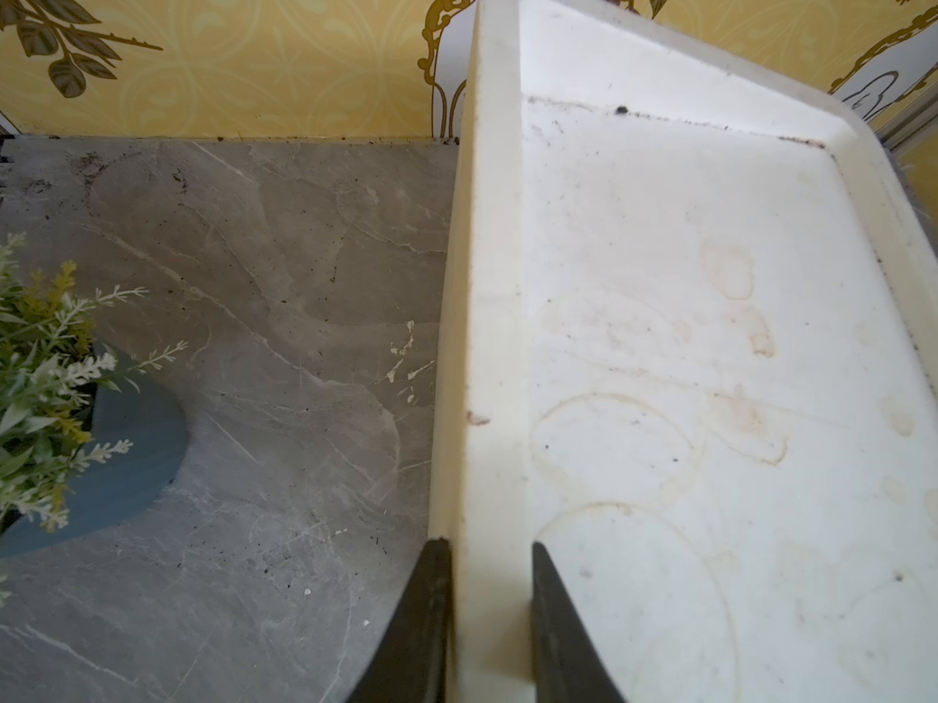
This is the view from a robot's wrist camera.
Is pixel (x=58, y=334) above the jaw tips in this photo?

yes

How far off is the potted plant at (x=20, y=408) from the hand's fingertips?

around 21 cm

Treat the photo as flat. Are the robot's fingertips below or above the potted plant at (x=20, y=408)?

below

